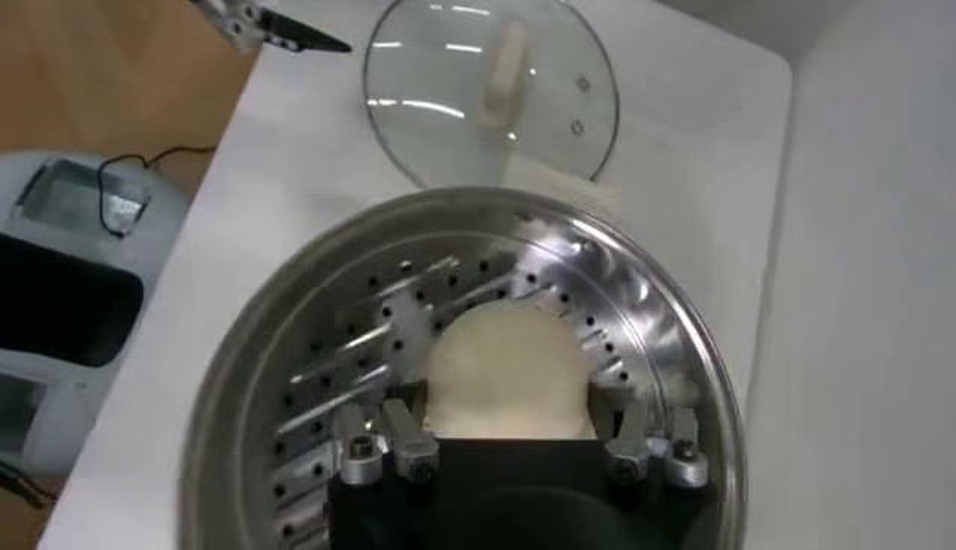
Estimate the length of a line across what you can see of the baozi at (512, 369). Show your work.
Physical size ≈ 7.6 cm
Edge pixels: (426, 369), (590, 369)
Size in pixels = 590 - 426 = 164 px
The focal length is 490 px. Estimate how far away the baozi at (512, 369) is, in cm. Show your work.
Depth = focal length × physical size / size in pixels = 490 × 7.6 / 164 = 22.7 cm
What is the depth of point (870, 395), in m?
0.401
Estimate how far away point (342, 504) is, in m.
0.133
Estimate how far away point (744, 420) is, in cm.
51.9
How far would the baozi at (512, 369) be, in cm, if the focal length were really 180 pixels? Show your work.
Depth = focal length × physical size / size in pixels = 180 × 7.6 / 164 = 8.3 cm
